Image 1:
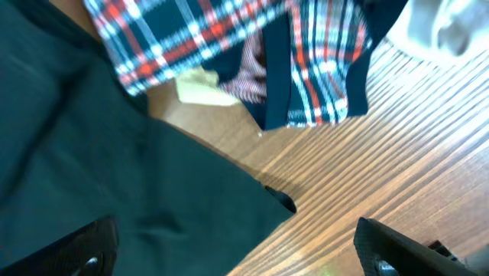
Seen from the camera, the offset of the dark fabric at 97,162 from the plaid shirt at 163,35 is 8cm to the left, 8cm down and 7cm forward.
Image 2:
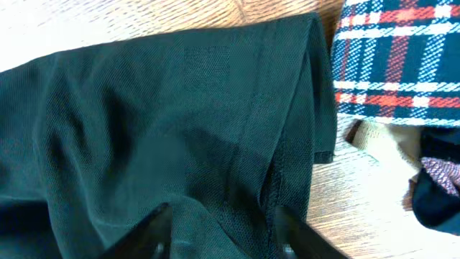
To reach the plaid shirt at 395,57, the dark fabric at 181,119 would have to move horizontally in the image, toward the right.
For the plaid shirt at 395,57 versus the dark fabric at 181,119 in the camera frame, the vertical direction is up.
